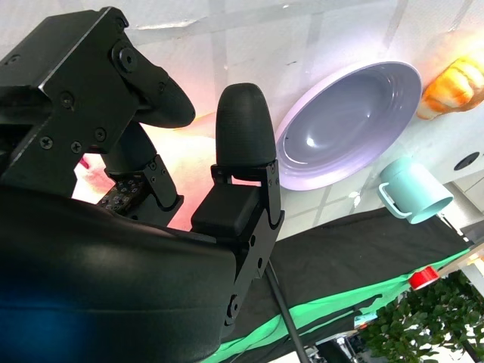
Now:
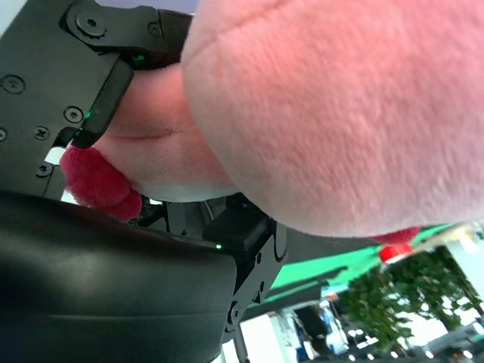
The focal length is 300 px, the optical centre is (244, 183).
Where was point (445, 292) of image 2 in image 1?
[467, 320]
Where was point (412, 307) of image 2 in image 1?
[435, 338]
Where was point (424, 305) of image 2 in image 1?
[448, 335]
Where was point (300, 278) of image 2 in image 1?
[341, 307]
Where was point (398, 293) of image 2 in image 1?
[418, 323]
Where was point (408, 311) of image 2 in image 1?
[433, 343]
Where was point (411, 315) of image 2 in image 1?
[436, 347]
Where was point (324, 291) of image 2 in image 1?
[357, 321]
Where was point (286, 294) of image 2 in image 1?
[326, 324]
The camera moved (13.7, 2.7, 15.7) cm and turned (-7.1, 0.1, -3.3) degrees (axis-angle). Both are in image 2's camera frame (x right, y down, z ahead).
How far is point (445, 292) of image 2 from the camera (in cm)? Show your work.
In image 1: (467, 320)
Lens distortion: small
Without the rotation = (467, 320) rotated by (7.1, -0.1, 3.3) degrees = (449, 289)
Disparity in x = 449 - 445 = 4 px, too small to triangulate
Estimated depth ~ 289.0 cm
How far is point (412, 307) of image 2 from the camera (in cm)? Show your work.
In image 1: (435, 338)
Lens distortion: small
Without the rotation = (435, 338) rotated by (7.1, -0.1, 3.3) degrees = (416, 303)
Disparity in x = 416 - 412 = 4 px, too small to triangulate
Estimated depth ~ 306.1 cm
